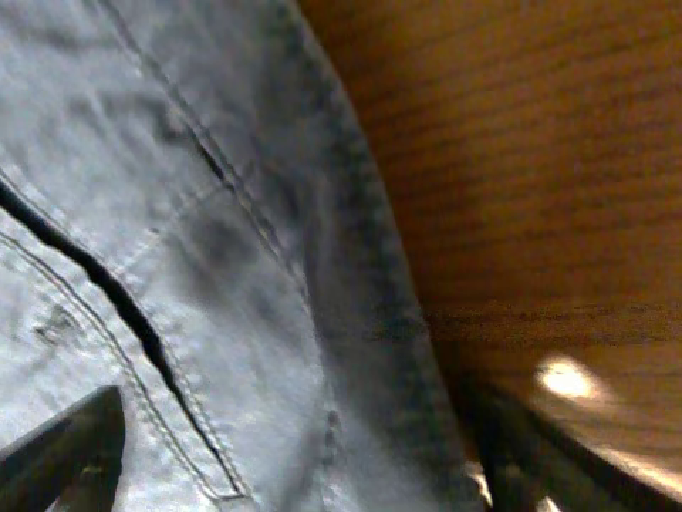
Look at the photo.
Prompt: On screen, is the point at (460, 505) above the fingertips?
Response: No.

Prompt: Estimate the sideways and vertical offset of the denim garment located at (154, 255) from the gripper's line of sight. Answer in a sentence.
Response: You'd go 37 millimetres left and 21 millimetres up.

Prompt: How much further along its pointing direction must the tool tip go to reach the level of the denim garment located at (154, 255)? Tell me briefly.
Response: 36 millimetres ahead.

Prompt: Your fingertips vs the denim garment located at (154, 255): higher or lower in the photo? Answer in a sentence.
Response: The fingertips are lower in the photo.

